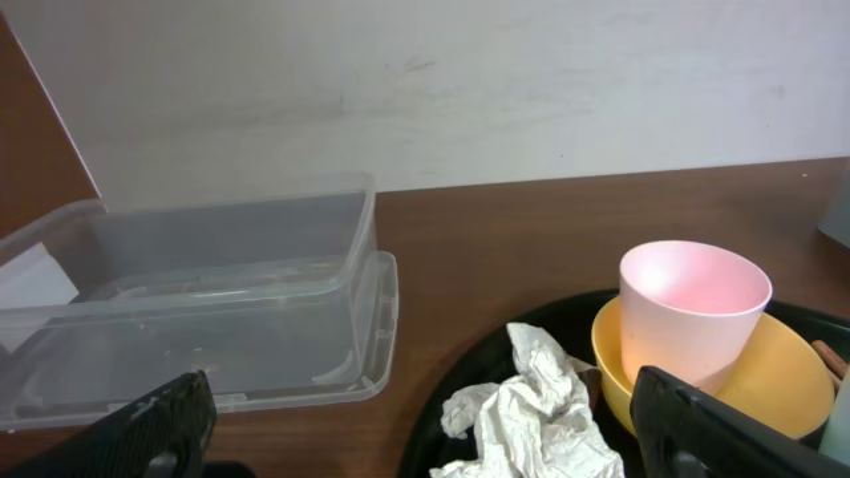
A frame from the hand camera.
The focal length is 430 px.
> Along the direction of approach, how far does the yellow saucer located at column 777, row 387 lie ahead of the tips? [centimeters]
10.8 centimeters or so.
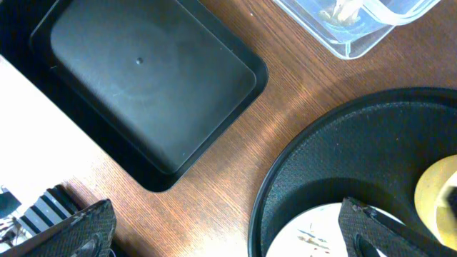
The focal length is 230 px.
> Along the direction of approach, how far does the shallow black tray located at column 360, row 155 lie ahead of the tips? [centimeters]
16.0 centimeters or so.
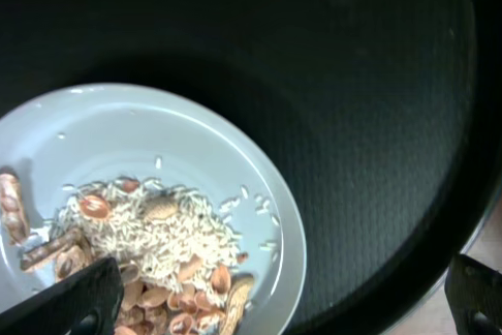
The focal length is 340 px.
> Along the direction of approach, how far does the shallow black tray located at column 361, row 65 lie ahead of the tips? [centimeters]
10.6 centimeters or so.
